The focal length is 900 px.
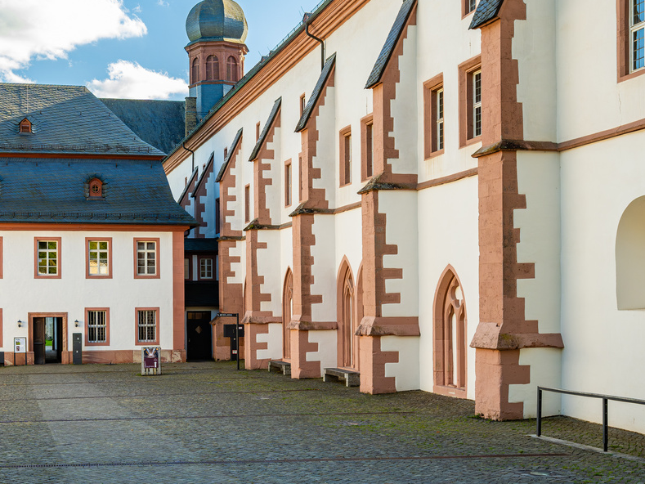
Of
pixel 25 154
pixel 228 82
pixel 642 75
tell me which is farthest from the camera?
pixel 228 82

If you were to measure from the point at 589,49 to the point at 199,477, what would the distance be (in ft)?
32.2

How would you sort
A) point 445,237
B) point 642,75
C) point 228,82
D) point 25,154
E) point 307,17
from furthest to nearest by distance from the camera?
point 228,82
point 25,154
point 307,17
point 445,237
point 642,75

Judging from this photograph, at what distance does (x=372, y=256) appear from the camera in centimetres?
2172

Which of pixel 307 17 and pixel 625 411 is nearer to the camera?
pixel 625 411

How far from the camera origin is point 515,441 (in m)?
14.2

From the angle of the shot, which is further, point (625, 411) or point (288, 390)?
point (288, 390)

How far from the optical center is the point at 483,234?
16.8 m

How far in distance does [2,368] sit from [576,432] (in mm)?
23515

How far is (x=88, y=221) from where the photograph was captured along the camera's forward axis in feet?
114

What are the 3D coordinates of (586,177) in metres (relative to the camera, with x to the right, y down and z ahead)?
(4.36, -1.09, 15.89)

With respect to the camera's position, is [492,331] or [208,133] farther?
[208,133]

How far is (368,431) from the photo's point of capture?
1549 cm

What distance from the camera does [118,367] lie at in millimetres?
32611

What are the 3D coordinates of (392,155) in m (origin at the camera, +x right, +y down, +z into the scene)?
(1.64, -2.07, 22.01)

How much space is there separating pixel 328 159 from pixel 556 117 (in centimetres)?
1163

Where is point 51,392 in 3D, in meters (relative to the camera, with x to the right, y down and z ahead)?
(-7.11, 3.95, 23.00)

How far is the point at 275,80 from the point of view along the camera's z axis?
3445 cm

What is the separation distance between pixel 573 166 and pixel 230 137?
2699 cm

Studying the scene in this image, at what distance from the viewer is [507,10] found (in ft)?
54.1

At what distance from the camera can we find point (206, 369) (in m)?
31.6

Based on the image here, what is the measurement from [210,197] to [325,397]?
24.4m

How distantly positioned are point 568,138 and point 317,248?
12165mm
